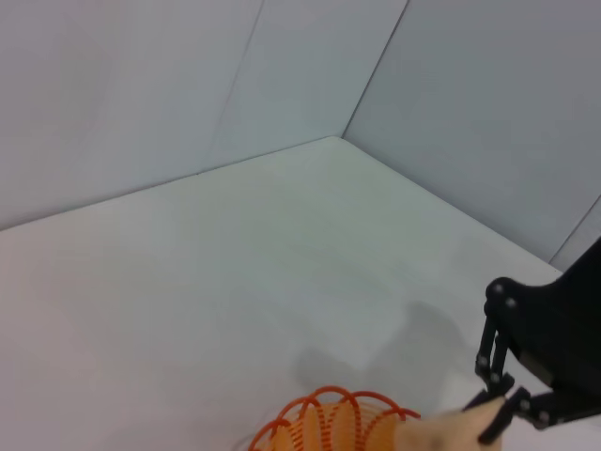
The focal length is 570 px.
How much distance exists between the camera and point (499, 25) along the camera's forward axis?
2.613ft

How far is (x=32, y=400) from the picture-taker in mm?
339

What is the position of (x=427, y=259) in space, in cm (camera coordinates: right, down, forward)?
(16.5, 3.9, 70.9)

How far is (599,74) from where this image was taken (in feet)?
2.489

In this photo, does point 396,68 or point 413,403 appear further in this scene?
point 396,68

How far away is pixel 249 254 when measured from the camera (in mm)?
557

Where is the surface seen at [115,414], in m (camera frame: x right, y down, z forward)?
(-0.109, 0.115, 0.354)

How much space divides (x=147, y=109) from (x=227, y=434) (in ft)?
0.915

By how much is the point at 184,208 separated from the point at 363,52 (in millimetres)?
392

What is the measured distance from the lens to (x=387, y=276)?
0.632 meters

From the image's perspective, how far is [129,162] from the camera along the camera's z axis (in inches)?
20.52

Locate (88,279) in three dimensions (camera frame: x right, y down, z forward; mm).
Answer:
(-157, 39, 439)

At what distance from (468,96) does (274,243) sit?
42.7 centimetres

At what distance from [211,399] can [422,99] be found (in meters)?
0.628

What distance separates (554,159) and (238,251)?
510 mm

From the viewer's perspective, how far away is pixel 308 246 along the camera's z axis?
616 mm

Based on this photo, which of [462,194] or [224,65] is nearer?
[224,65]

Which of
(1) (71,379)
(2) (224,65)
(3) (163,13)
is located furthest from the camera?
(2) (224,65)

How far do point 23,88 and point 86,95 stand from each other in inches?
2.18

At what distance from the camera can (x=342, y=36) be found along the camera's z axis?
0.727 meters

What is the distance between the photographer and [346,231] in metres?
0.681

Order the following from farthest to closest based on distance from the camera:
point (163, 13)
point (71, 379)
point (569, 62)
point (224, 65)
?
point (569, 62) → point (224, 65) → point (163, 13) → point (71, 379)

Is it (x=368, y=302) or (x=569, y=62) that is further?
(x=569, y=62)
